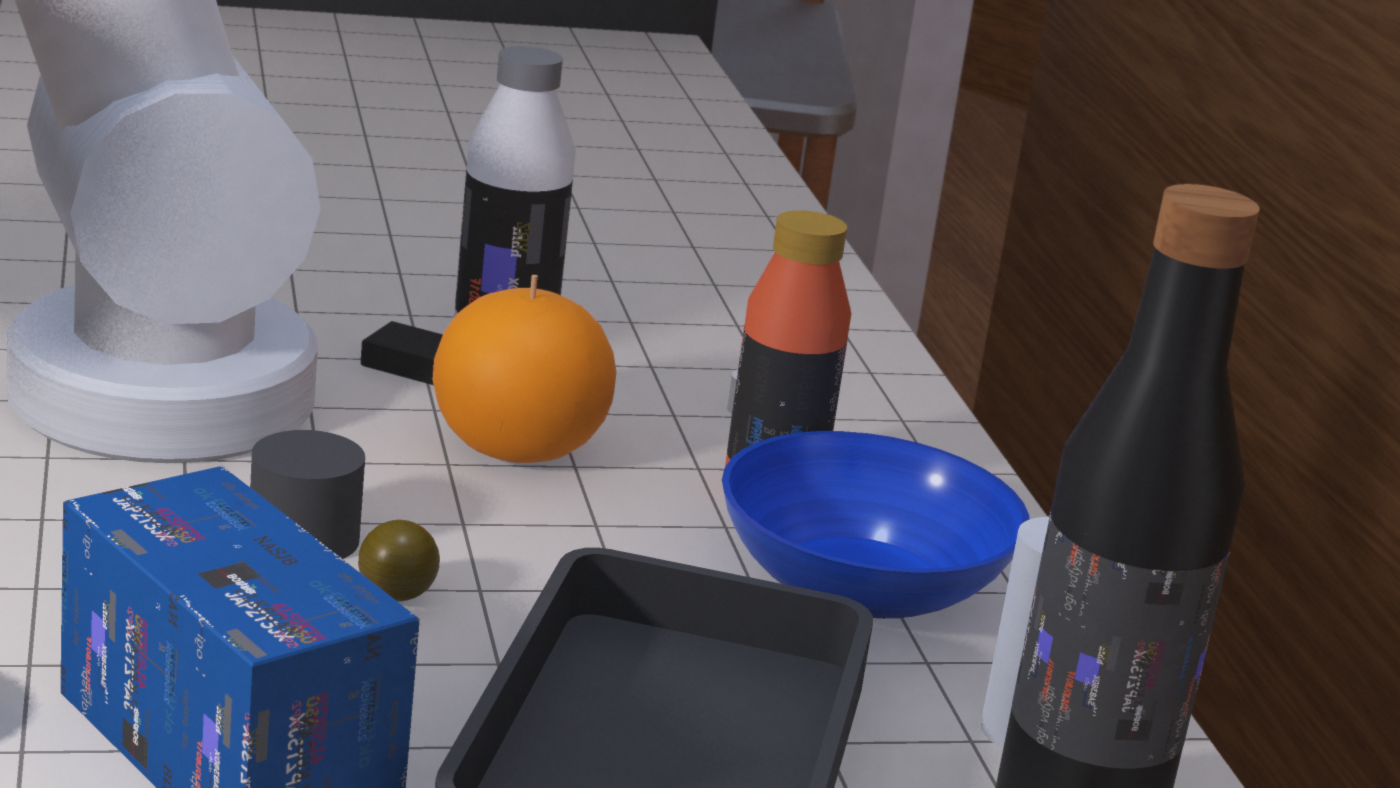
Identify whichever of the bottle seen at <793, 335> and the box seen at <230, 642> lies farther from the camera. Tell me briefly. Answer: The bottle is farther.
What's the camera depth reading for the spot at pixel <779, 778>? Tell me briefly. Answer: About 83.2cm.
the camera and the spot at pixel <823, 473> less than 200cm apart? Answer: Yes.
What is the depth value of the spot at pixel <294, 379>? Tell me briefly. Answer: Somewhere near 102.6cm.
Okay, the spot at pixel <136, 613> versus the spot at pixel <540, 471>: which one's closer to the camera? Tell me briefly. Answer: Going with the spot at pixel <136, 613>.
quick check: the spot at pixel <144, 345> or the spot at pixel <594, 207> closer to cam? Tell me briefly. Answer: The spot at pixel <144, 345> is nearer.
